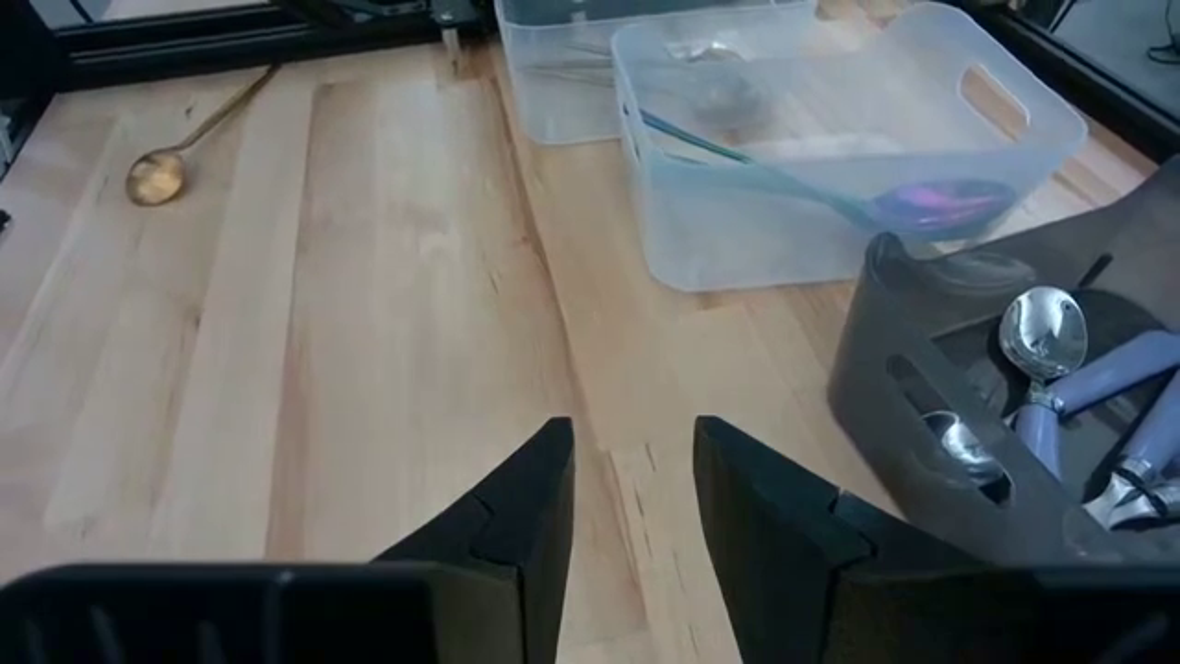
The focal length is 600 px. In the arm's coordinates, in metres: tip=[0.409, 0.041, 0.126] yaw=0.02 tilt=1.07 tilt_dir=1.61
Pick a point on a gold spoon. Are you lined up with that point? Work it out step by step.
Gold spoon: at (157, 168)
Going straight down, the gripper lands at: (631, 637)
Offset right in the image ≈ -0.291 m
Offset up in the image ≈ 0.271 m
Image right, in the arm's axes = (cos(yaw), sin(yaw)) = (cos(0.02), sin(0.02)) = (1.000, 0.020)
Image up, in the arm's axes = (-sin(yaw), cos(yaw)) = (-0.020, 1.000)
Move = offset right × image right + offset up × image up = -0.291 × (1.000, 0.020) + 0.271 × (-0.020, 1.000) = (-0.296, 0.265) m
New position = tip + move = (0.409, 0.041) + (-0.296, 0.265) = (0.113, 0.306) m
Distance to move = √((-0.296)² + 0.265²) = 0.397 m
Lined up (within 0.02 m)? 0.397 ≥ 0.02, so no
